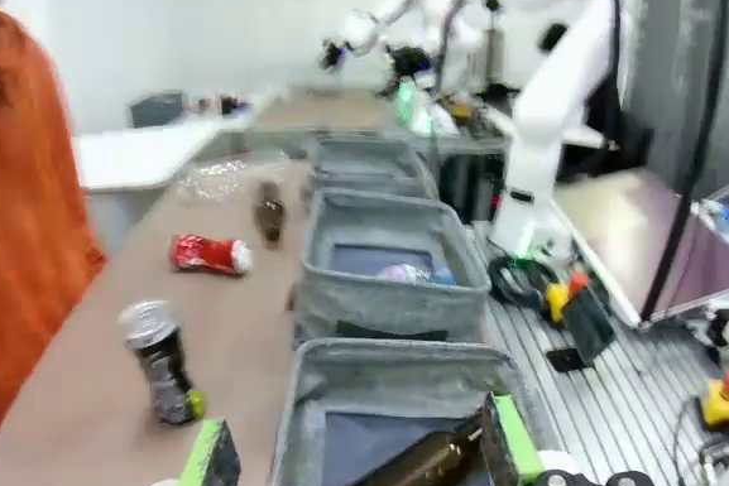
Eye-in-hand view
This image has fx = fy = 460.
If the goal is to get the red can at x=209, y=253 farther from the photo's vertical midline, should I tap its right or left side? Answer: Right
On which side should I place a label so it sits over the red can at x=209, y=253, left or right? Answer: Left
